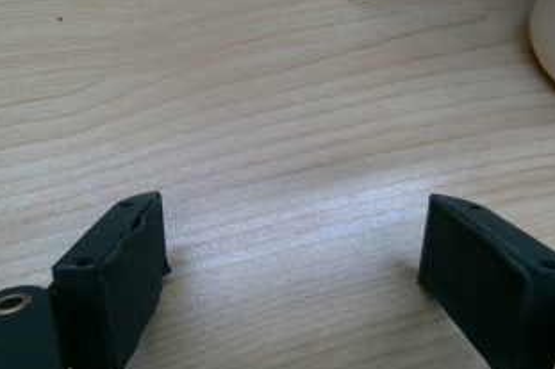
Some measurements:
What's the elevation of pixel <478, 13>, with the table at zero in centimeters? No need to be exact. 0 centimeters
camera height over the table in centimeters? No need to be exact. 10 centimeters
